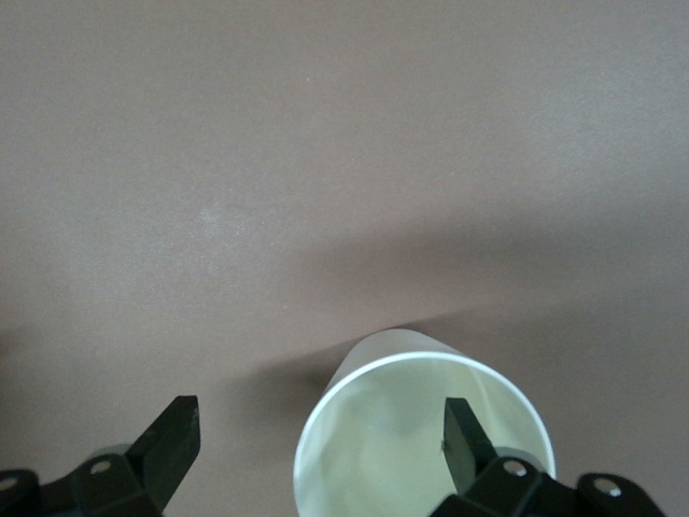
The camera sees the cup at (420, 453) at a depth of 189 mm.
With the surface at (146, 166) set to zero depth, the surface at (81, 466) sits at -95 mm.
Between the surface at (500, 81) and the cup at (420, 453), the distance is 177 mm.
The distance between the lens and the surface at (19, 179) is 201 mm.
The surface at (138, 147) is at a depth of 200 mm.
